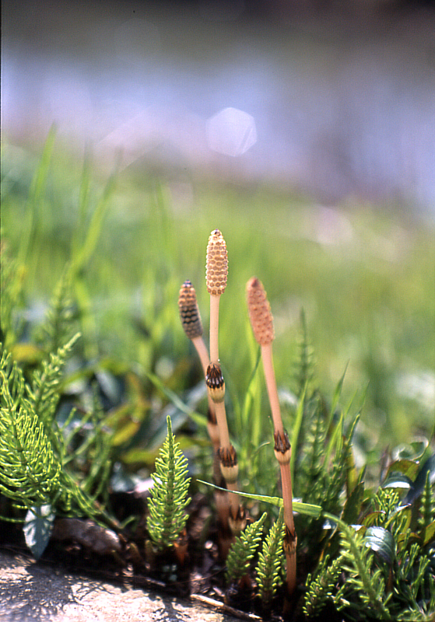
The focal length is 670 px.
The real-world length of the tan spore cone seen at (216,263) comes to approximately 2.7 cm.
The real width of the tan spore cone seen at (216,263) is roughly 0.8 cm.
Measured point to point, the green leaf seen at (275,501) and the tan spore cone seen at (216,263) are 10.7 cm apart.
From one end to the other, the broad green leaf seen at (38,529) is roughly 2.5 cm.
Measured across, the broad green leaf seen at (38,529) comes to 1.4 cm.
